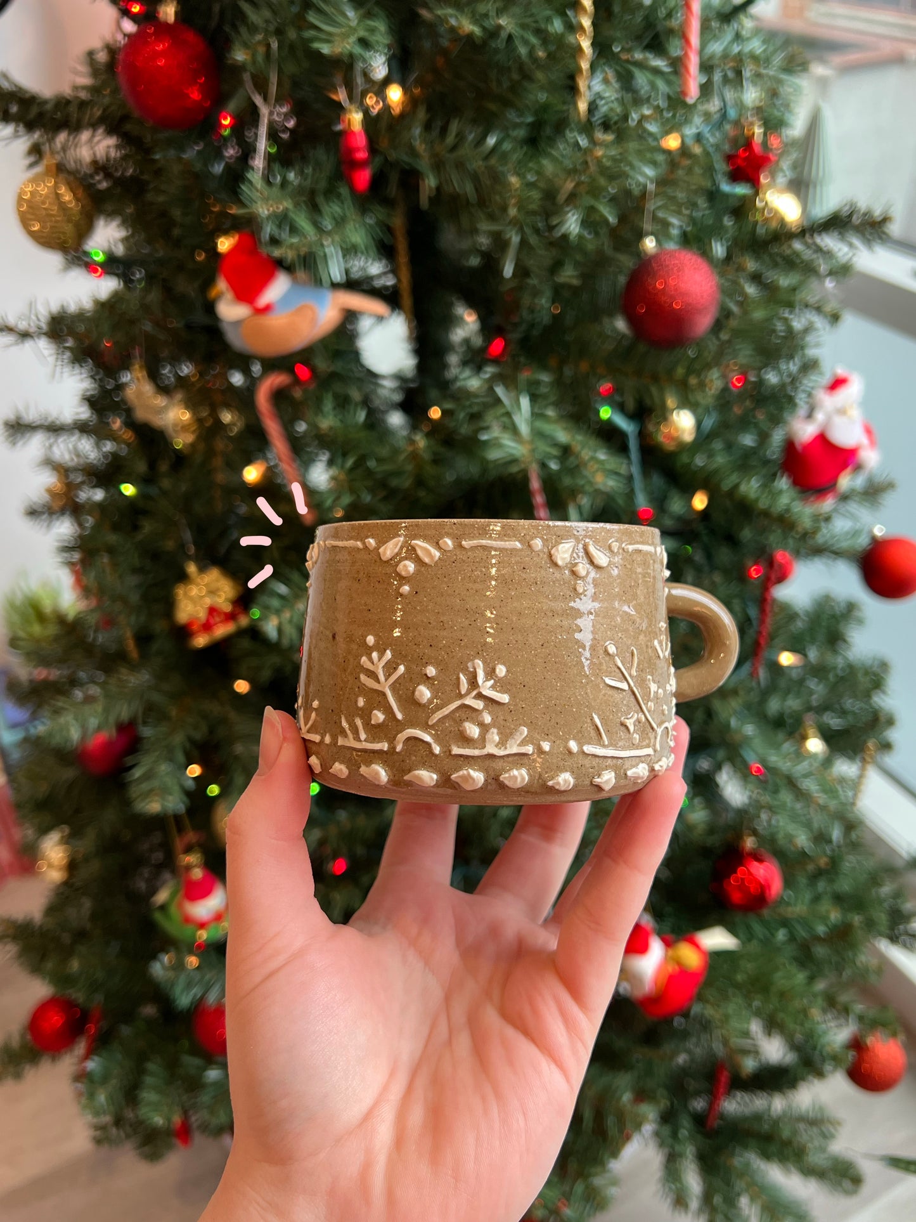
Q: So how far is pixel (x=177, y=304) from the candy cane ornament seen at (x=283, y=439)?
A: Approx. 3.8 inches.
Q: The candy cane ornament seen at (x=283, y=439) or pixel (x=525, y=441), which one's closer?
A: Pixel (x=525, y=441).
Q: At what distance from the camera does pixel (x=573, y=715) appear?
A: Approx. 11.5 inches.
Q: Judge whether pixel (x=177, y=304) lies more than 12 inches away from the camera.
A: Yes.
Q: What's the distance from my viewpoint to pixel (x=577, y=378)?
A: Approx. 17.5 inches.
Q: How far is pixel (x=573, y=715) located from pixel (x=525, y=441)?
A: Approx. 5.4 inches.
